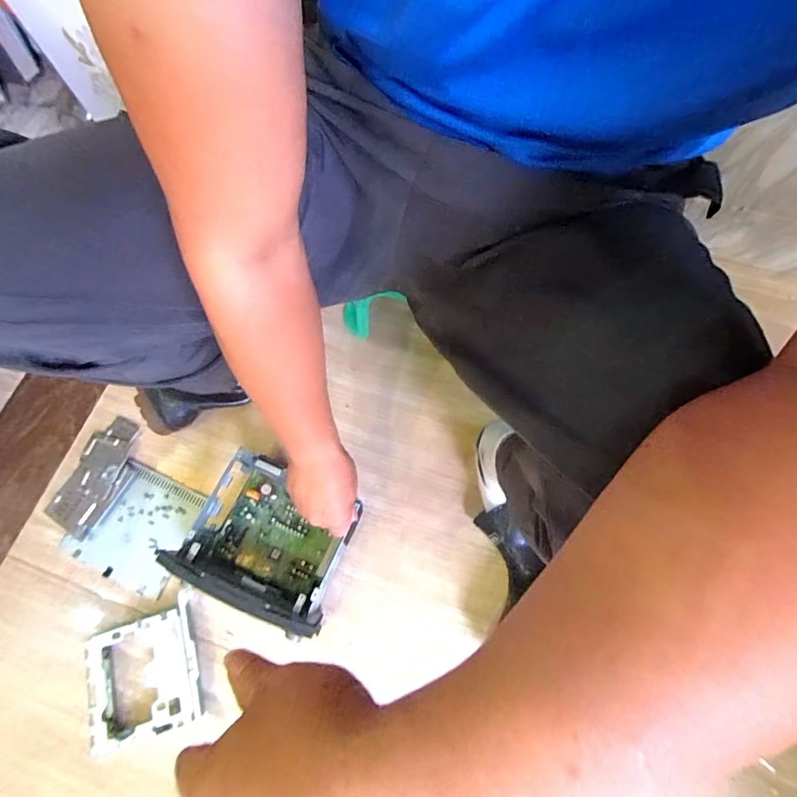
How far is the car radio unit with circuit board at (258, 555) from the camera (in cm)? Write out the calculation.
Edge pixels: (156, 551), (320, 631)
Physical size ≈ 24.2 cm
Size in pixels = √((320 − 156)² + (631 − 551)²) = 182 px
Focal length ≈ 430 px
Depth = focal length × physical size / size in pixels = 430 × 24.2 / 182 = 57.2 cm
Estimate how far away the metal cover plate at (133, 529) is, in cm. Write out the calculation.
Edge pixels: (160, 473), (106, 579)
Physical size ≈ 17.8 cm
Size in pixels = √((160 − 106)² + (579 − 473)²) = 119 px
Depth = focal length × physical size / size in pixels = 430 × 17.8 / 119 = 64.3 cm
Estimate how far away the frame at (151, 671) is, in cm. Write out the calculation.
Edge pixels: (186, 589), (92, 755)
Physical size ≈ 25.3 cm
Size in pixels = √((186 − 92)² + (755 − 589)²) = 191 px
Depth = focal length × physical size / size in pixels = 430 × 25.3 / 191 = 57.0 cm
